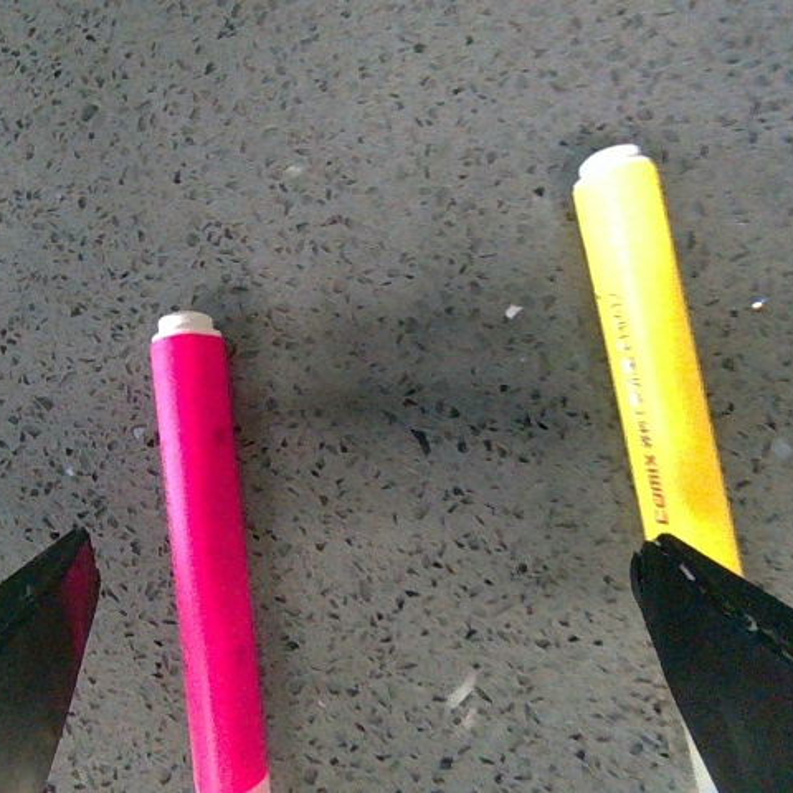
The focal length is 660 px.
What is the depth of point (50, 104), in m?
0.156
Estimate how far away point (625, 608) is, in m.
0.128
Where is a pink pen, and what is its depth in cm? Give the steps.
Position in the image: (190, 379)
Endpoints: (173, 557), (245, 550)
Size in the image = sqrt((245 - 173)**2 + (557 - 550)**2) = 72 px
Physical size ~ 1.5 cm
Distance = focal length * physical size / size in the image = 660 * 1.5 / 72 = 13.8 cm
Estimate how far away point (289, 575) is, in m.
0.140
